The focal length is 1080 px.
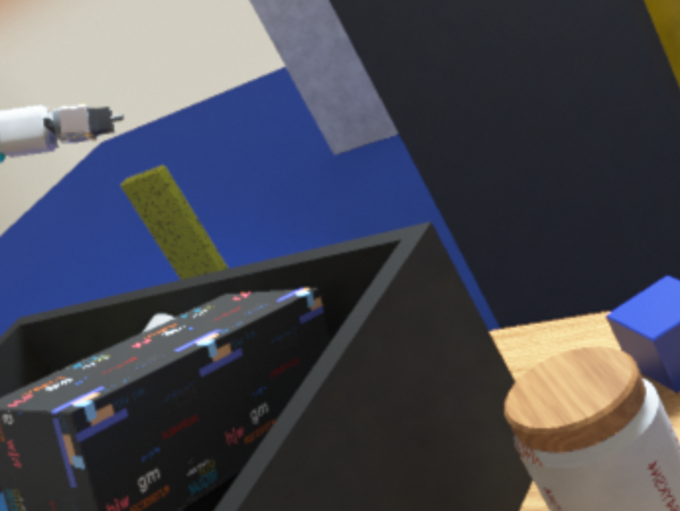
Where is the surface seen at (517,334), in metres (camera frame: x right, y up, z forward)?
(0.128, -0.059, 0.821)

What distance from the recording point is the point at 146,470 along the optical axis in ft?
1.69

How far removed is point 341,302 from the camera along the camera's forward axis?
0.68 m

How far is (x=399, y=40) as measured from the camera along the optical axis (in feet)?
6.55

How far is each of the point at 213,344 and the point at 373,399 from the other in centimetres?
8.7

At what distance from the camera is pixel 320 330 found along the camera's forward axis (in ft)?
2.09

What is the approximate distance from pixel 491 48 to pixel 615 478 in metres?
1.51

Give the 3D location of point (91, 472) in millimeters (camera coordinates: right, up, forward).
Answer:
(-114, -101, 485)

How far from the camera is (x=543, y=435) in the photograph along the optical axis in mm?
506

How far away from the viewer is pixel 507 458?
25.59 inches

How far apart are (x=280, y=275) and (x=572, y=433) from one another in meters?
0.24

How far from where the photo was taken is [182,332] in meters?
0.60

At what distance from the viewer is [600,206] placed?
2037mm

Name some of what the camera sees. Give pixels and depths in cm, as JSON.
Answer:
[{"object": "jar", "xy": [615, 478], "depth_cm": 50.6}, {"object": "block", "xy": [675, 332], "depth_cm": 66.7}, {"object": "box", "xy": [150, 419], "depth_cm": 51.9}]
